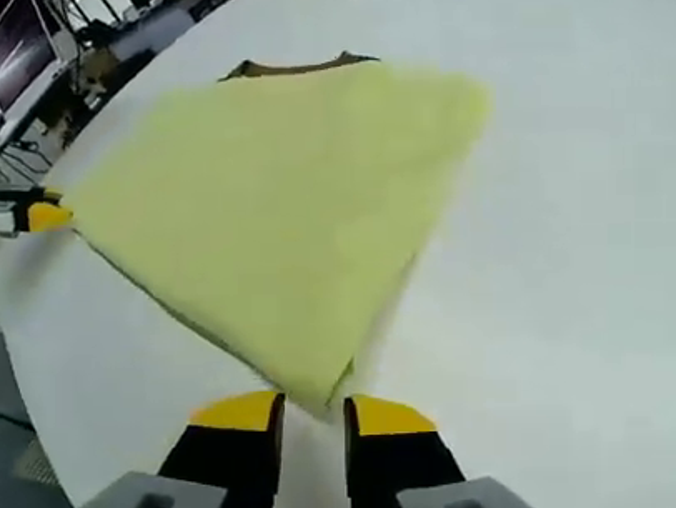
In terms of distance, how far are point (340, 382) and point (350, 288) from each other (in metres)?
0.042

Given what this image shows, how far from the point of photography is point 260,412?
0.312ft

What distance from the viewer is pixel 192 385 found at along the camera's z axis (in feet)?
0.512

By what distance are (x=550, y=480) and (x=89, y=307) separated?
29.6 centimetres

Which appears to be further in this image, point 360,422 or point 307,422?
point 307,422

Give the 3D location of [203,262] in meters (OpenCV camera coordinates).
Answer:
(-0.078, 0.005, 0.196)

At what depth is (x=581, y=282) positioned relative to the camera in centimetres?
12.2

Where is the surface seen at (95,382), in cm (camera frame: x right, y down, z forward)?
(-15.2, 8.6, 17.6)

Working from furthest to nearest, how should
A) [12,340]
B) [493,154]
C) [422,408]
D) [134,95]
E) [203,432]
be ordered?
[134,95] → [12,340] → [493,154] → [422,408] → [203,432]

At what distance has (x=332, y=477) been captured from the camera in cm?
11.4

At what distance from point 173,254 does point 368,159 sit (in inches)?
5.35

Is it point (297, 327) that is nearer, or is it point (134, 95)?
point (297, 327)

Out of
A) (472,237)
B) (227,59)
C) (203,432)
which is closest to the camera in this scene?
(203,432)

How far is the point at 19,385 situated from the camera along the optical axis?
0.662 ft

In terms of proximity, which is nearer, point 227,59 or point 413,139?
point 413,139

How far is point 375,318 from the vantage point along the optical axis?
145 mm

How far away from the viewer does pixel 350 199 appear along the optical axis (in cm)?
18.3

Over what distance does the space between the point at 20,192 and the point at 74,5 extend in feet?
20.158

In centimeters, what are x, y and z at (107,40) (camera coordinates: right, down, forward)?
(-197.8, -186.3, 216.0)

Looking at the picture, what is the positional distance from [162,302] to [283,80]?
21.7cm

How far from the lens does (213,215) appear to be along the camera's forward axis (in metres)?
0.215

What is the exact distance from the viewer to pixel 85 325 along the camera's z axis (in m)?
0.208

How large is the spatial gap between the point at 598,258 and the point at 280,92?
263mm
